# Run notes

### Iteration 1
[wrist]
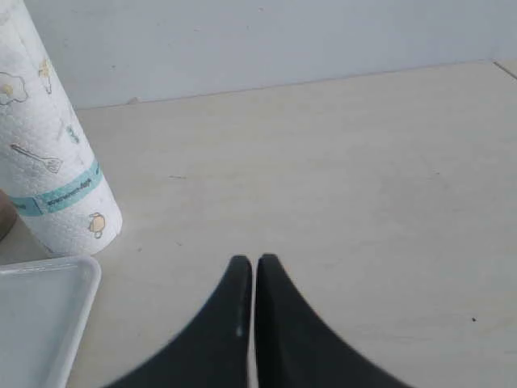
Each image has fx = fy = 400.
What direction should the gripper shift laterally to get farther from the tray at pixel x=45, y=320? right
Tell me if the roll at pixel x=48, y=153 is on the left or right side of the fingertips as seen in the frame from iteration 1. left

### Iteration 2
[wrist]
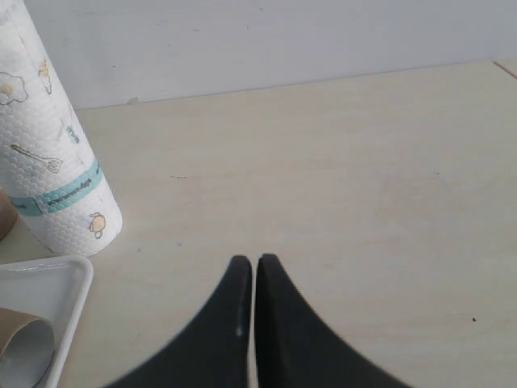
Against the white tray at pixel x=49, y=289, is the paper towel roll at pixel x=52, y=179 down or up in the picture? up
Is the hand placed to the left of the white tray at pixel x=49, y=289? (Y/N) N
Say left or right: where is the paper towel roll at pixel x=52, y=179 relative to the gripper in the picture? left
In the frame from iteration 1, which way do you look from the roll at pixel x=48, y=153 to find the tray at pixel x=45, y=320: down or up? down
